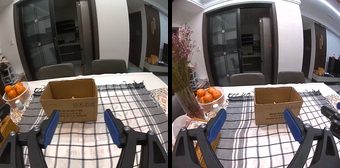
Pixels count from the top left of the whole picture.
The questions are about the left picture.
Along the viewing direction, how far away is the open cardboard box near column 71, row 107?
around 32.9 cm
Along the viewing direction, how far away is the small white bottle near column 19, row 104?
around 43.4 cm
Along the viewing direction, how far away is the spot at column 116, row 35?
around 130.7 cm
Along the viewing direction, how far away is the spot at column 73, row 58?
around 343.2 cm
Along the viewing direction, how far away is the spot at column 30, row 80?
around 176.3 cm
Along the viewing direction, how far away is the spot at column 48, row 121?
around 8.6 cm
